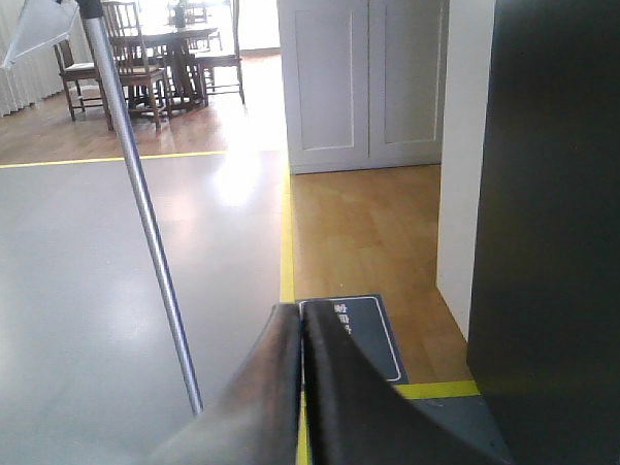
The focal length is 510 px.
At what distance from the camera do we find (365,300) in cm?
175.2

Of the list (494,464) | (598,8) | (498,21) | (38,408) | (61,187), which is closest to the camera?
(494,464)

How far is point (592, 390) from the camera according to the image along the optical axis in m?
0.761

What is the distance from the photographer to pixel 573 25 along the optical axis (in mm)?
746

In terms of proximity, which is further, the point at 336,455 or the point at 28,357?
the point at 28,357

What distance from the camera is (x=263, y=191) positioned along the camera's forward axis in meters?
2.563

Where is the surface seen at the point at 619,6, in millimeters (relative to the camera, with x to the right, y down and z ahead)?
(392, -286, 642)

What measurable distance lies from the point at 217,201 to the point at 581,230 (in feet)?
6.320

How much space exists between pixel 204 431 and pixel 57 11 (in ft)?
2.386

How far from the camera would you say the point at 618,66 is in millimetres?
656

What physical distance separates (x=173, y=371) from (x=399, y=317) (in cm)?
72.0

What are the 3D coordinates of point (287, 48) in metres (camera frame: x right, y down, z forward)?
(-0.115, -0.921, 2.510)

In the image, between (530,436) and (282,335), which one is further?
(530,436)

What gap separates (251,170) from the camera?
2.831 metres

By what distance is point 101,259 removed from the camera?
2.016m

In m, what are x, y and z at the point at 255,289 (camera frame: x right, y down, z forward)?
(-0.197, 0.203, 1.822)

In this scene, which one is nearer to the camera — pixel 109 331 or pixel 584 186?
pixel 584 186

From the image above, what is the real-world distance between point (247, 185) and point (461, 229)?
4.675 feet

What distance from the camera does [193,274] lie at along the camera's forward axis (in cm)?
191.4

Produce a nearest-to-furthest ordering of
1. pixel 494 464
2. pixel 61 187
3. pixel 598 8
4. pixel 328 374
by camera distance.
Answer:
pixel 494 464 < pixel 328 374 < pixel 598 8 < pixel 61 187

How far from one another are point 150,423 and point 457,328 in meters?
0.927

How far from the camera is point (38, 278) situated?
6.235 ft

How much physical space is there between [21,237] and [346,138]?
1644mm
